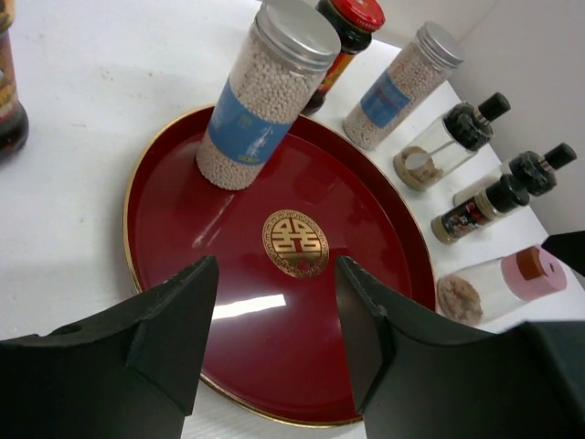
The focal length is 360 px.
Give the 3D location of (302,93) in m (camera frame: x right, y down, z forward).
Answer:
(0.011, -0.089, 0.241)

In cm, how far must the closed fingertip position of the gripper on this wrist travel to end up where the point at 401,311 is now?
7.2

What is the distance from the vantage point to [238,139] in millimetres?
271

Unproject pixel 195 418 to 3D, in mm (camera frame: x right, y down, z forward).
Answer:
(-58, 124, 227)

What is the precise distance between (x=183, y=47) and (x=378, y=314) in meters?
0.405

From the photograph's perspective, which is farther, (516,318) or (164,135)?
(516,318)

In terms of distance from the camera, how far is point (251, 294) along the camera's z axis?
0.934 feet

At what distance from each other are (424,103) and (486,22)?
29.5 centimetres

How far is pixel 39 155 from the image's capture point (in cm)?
26.0

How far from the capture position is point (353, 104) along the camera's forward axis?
1.672 feet

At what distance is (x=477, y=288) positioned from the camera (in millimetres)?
358

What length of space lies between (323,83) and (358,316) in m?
0.346

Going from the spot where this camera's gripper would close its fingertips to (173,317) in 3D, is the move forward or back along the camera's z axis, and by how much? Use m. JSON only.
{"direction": "back", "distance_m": 0.053}

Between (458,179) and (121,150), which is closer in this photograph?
(121,150)

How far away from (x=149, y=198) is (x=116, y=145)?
57 millimetres

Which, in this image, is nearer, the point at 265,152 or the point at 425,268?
the point at 265,152

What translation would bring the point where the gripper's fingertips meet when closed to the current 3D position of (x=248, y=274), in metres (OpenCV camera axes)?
(-0.026, 0.024, 0.143)

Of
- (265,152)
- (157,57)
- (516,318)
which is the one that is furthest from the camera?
(516,318)

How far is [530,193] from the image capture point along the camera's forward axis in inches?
17.25

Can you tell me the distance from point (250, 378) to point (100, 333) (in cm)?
20.2

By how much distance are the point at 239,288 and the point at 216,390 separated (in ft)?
0.266

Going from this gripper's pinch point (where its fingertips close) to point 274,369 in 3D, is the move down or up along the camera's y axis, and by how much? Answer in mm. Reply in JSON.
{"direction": "down", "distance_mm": 91}

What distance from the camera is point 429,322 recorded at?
0.078 meters

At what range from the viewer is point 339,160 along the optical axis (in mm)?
420

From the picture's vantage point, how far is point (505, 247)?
523mm

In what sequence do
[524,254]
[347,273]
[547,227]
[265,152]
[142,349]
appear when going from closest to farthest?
1. [142,349]
2. [347,273]
3. [265,152]
4. [524,254]
5. [547,227]

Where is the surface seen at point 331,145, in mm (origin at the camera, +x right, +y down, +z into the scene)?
(53, -91, 413)
